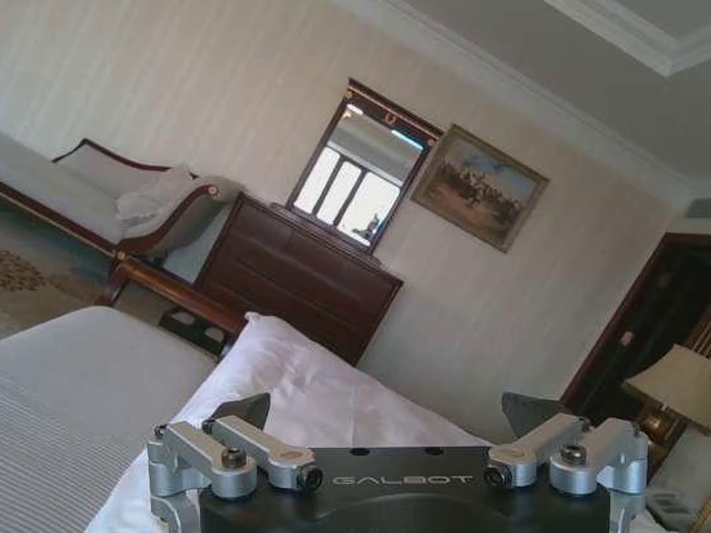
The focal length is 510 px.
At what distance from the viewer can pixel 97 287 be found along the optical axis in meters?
2.895

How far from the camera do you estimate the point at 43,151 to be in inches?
140.35

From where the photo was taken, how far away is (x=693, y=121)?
293.0 centimetres

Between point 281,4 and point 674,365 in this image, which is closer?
point 674,365

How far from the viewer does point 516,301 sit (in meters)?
3.754

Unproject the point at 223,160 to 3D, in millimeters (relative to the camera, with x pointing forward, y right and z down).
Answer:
(3610, -922, -741)

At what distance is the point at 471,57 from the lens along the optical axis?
3.566m

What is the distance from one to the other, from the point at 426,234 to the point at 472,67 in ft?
3.920

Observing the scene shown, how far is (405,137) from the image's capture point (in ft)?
11.743

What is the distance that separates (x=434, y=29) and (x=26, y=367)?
10.758ft

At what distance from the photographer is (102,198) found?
127.90 inches

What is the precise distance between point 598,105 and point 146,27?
3071 millimetres

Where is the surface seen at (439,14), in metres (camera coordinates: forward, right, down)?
(3.347, 0.546, -1.631)

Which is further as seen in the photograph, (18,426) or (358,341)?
(358,341)

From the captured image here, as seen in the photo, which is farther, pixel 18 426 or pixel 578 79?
pixel 578 79

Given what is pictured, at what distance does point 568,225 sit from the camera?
145.93 inches

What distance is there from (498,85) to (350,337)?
2.036m

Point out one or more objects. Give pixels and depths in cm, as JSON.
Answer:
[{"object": "dresser", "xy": [290, 274], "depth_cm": 320.8}]
